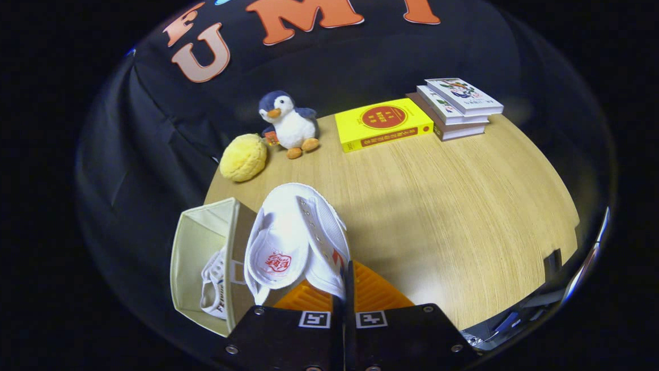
The straight-line distance between the wooden table at (456,214) and the plush penguin at (289,123) is 0.50 m.
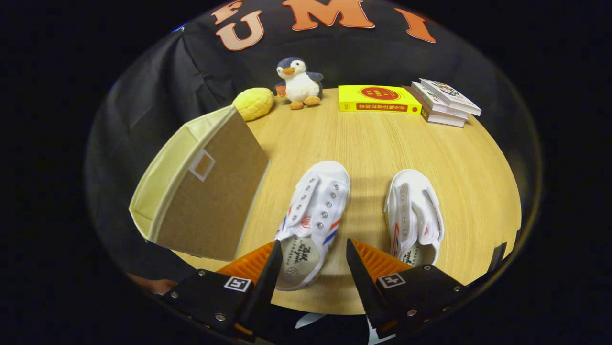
The straight-line distance between the pale wooden table at (373,143) and the yellow book at (377,99) is 0.21 m.
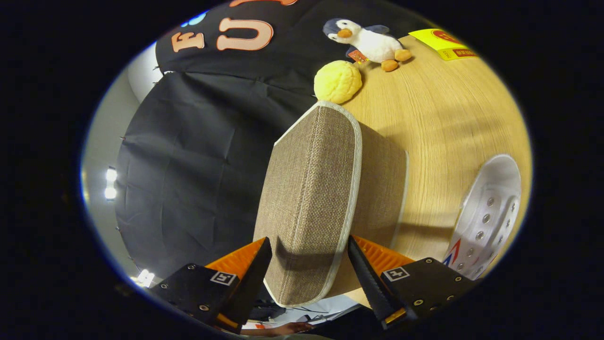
The straight-line distance between the spot at (210,94) and the spot at (374,246) is 1.30 m.
